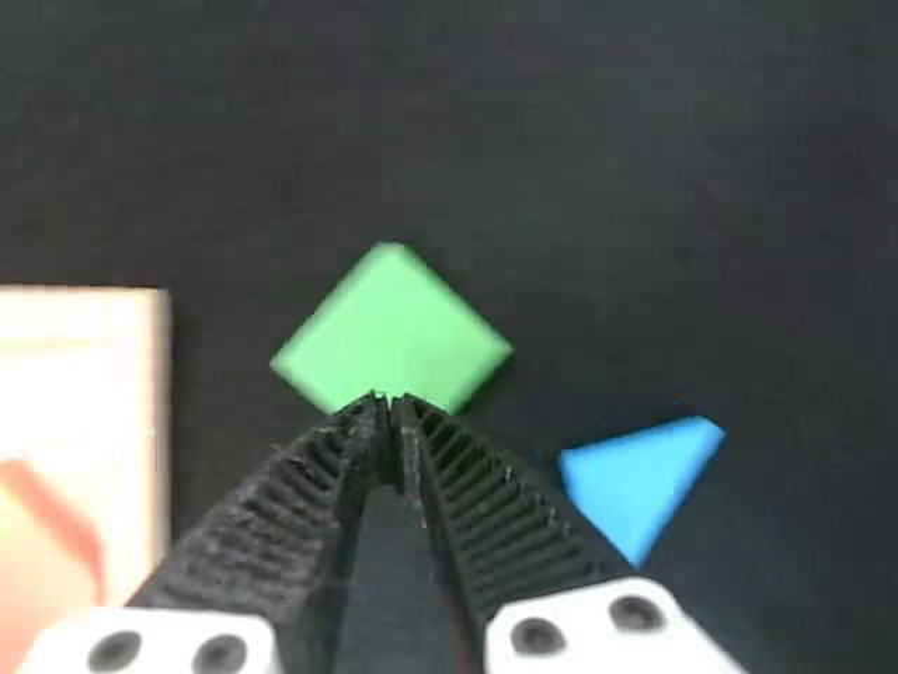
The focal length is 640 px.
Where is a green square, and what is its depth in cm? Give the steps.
Position in the image: (394, 333)
Edges: (328, 297), (452, 411)
Apparent size = √((452 − 328)² + (411 − 297)²) = 168 px
Actual size ≈ 3.6 cm
Depth = focal length × actual size ÷ apparent size = 640 × 3.6 ÷ 168 = 13.7 cm
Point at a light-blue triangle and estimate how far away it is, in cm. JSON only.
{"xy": [627, 483], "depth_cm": 14.0}
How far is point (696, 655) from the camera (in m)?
0.071
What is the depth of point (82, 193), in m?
0.144
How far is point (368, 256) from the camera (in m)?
0.146
